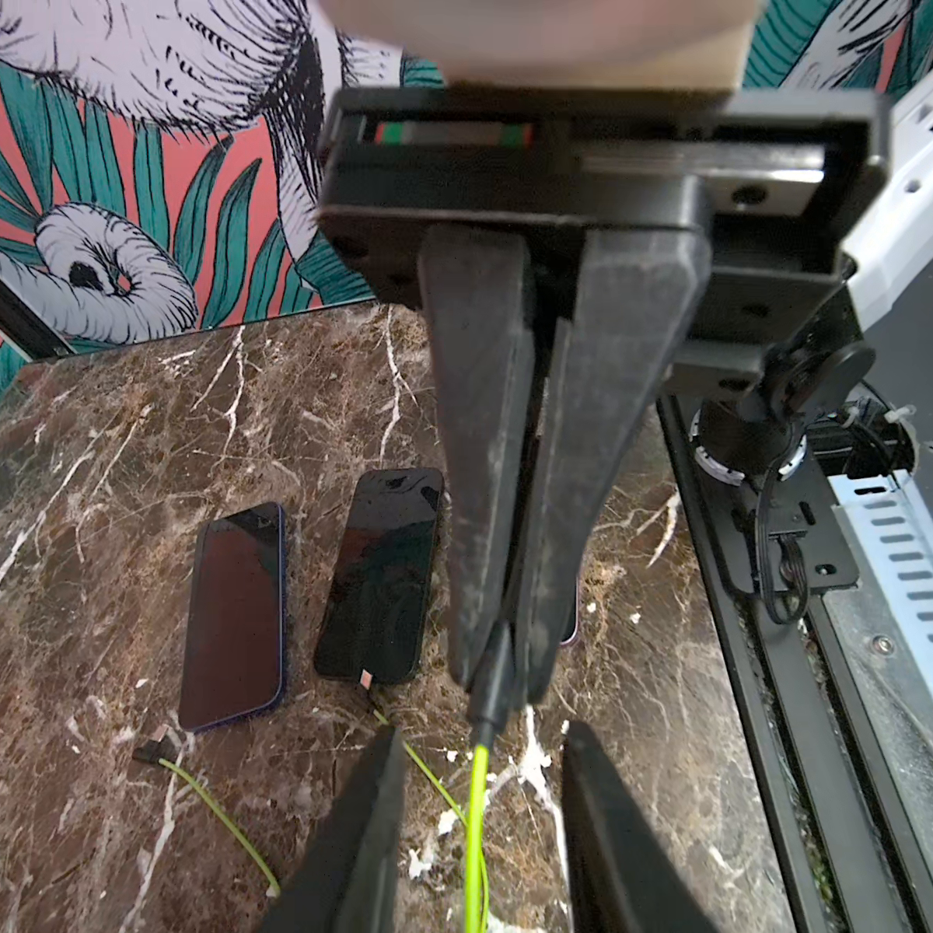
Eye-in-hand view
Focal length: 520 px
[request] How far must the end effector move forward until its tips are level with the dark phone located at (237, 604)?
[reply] Around 0.225 m forward.
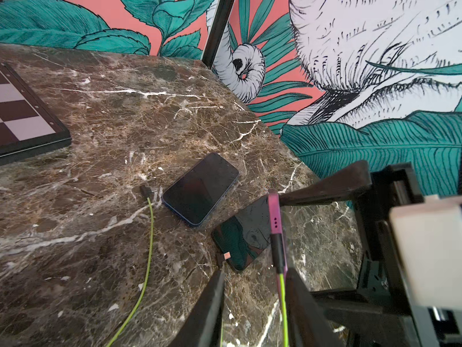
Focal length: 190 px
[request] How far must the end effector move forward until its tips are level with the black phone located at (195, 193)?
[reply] Around 0.204 m forward.
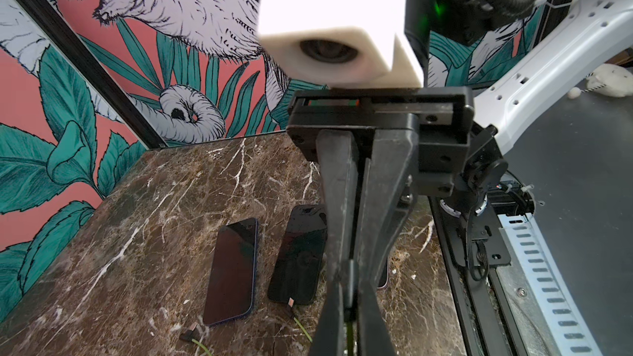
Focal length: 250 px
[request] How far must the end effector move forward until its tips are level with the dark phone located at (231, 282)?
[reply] Around 0.190 m forward.
